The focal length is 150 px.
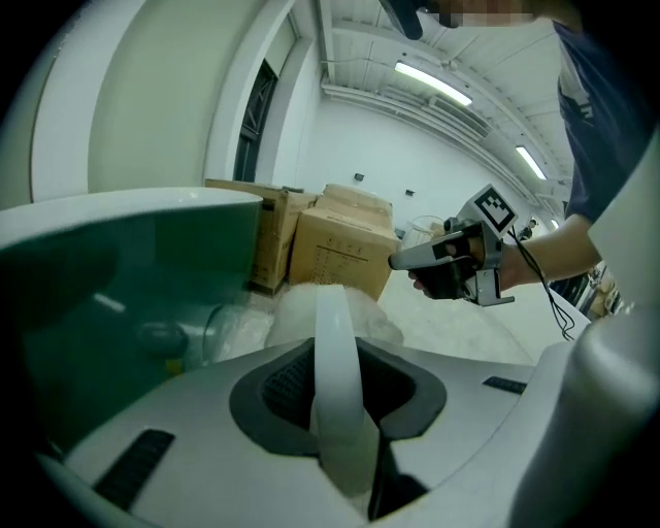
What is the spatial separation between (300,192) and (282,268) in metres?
0.448

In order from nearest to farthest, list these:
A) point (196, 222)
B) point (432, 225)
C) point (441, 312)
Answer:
point (196, 222) < point (441, 312) < point (432, 225)

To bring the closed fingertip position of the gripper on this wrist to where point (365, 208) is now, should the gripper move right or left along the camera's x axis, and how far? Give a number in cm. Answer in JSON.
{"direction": "right", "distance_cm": 24.2}

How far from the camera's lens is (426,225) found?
307.8cm

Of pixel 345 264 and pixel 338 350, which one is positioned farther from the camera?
pixel 345 264

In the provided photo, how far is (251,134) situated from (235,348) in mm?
1887

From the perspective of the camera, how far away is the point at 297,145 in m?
1.886

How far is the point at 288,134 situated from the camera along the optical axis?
1.488 metres

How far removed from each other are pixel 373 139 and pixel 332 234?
114.24 inches

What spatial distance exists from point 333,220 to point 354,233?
0.407ft

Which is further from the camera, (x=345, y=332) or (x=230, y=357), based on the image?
(x=230, y=357)

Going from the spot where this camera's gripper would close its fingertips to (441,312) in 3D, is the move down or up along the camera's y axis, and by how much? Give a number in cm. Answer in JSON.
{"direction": "down", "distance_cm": 33.1}

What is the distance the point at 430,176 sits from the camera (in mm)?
2668

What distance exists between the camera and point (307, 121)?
6.152 ft

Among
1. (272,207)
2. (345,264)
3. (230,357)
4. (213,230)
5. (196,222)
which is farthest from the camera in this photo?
(345,264)

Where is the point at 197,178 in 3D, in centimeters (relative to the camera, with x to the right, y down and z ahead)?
(-90.2, -57.8, 78.2)

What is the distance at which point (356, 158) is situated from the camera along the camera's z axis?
261.9cm

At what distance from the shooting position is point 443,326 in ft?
2.933

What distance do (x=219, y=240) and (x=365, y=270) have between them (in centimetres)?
70.7

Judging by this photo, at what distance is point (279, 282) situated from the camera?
33.15 inches

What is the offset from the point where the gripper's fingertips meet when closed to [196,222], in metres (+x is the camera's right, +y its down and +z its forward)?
(-0.167, -0.103, 0.038)

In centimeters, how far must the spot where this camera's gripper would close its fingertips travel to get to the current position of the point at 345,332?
2.2

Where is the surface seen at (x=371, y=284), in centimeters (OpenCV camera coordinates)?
(23.1, 11.4, 85.5)

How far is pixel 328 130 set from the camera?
238.5 cm

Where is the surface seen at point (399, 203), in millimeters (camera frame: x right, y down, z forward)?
(1433, -1259, 2964)

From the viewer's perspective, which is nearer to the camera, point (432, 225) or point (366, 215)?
point (366, 215)

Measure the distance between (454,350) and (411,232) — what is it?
7.309ft
